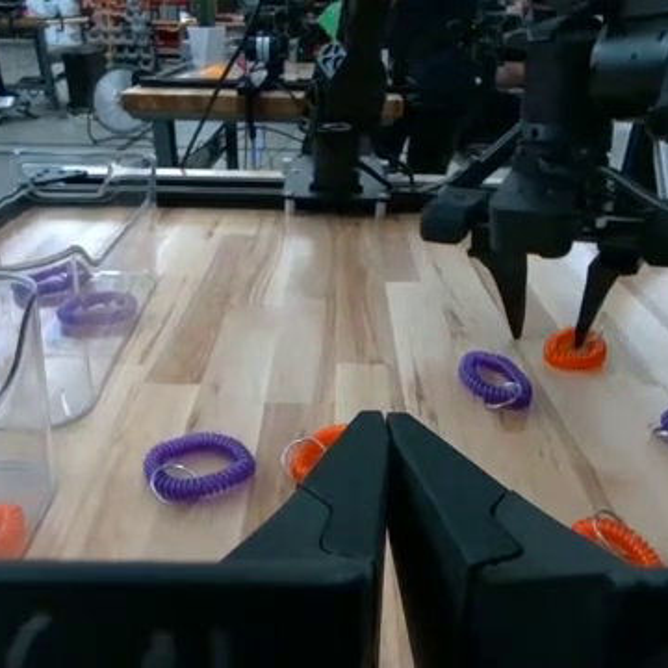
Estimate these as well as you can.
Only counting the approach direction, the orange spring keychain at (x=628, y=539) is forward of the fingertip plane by 12.6 cm.
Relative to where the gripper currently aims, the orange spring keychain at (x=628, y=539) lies 12.0 cm to the right and 12.0 cm down.
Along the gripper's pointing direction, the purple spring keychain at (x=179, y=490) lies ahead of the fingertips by 15.4 cm.
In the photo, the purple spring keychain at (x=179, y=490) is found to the left of the gripper.
